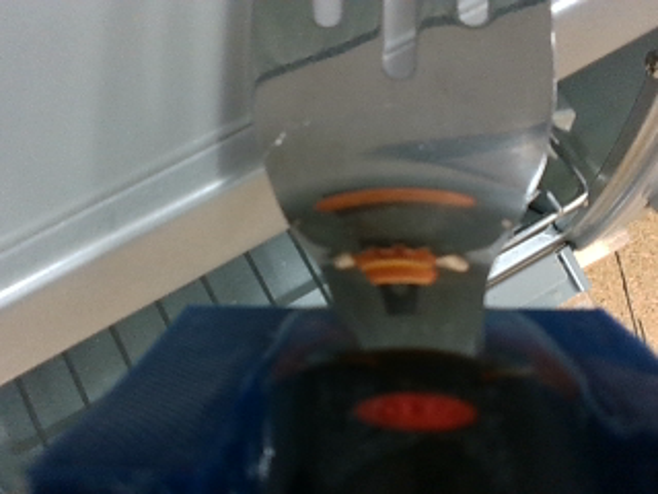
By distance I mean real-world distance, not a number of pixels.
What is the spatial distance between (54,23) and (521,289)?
0.23 metres

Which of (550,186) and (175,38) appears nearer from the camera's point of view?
(175,38)

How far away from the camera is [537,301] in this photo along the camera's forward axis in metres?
0.30

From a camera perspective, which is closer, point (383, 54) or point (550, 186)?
point (383, 54)

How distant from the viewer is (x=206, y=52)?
0.418 ft

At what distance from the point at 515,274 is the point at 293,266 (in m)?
0.11

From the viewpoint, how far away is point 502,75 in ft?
0.33

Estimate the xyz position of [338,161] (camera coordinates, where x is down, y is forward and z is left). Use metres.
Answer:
(-0.013, 0.100, 0.000)

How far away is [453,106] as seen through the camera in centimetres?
10.0

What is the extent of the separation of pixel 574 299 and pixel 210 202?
0.23m

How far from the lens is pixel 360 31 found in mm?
102

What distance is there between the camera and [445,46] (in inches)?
3.98

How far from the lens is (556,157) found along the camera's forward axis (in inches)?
9.80

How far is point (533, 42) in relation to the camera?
10.2cm

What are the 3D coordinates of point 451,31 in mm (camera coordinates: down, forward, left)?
(-34, 102, -18)

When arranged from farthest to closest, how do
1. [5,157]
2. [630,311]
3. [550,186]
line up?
1. [630,311]
2. [550,186]
3. [5,157]

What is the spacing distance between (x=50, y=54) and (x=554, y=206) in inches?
7.20

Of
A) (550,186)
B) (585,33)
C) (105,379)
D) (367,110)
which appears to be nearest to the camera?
(367,110)

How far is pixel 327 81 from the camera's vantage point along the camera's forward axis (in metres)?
0.10

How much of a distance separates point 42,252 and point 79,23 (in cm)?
4.8

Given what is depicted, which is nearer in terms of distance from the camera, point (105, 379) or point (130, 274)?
point (130, 274)

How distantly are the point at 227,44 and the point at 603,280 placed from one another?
0.31 metres

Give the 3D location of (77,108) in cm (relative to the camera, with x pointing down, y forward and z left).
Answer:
(-2.7, 12.4, 5.1)
